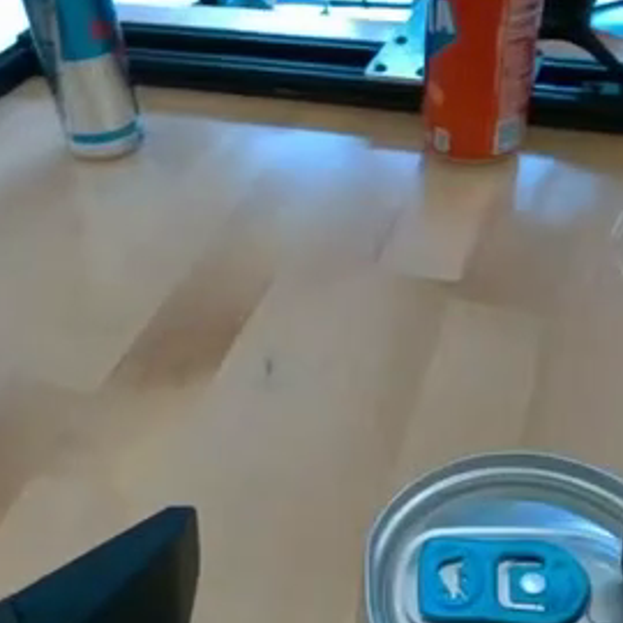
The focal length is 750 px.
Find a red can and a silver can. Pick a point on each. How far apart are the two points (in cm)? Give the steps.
Red can: at (483, 19), depth ≈ 40.2 cm
Silver can: at (93, 79), depth ≈ 45.6 cm
Gap across the image ≈ 22.9 cm
Depth gap = 45.6 - 40.2 = 5.4 cm
Total distance = √(gap across the image² + depth gap²) = √(22.9² + 5.4²) = 23.5 cm
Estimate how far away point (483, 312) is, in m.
0.364
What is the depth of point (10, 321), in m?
0.373
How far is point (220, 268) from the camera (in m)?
0.397
